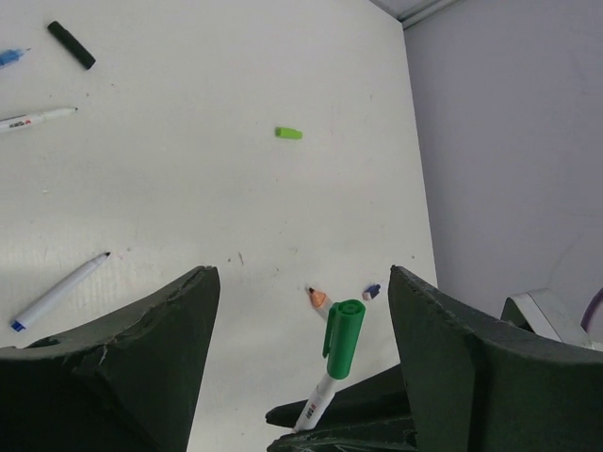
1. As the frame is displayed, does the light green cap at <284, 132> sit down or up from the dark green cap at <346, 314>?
up
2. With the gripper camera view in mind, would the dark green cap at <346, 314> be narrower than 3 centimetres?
yes
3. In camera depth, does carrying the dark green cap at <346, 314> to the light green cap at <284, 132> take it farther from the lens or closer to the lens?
farther
